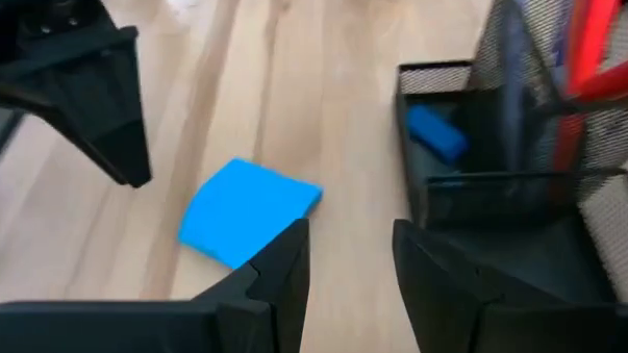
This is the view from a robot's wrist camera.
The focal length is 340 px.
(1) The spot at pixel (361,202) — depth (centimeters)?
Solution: 23.1 cm
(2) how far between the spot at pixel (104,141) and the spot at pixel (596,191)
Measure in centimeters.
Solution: 26.1 cm
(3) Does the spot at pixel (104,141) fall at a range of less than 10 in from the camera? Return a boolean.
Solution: true
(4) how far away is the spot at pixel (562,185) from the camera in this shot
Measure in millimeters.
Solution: 178 mm
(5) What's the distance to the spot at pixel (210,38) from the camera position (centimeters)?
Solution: 33.8 cm
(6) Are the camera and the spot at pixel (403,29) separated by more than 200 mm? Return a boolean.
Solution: true
